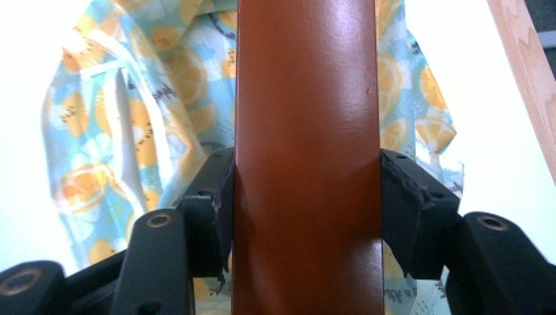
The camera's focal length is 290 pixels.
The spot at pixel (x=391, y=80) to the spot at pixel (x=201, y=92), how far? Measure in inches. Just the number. 5.2
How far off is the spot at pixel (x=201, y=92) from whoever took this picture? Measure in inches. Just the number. 8.4
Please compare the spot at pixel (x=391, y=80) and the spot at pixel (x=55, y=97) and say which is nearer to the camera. spot at pixel (x=391, y=80)
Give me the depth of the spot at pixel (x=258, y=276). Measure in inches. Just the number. 3.1
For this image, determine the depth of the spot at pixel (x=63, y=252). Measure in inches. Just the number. 7.2
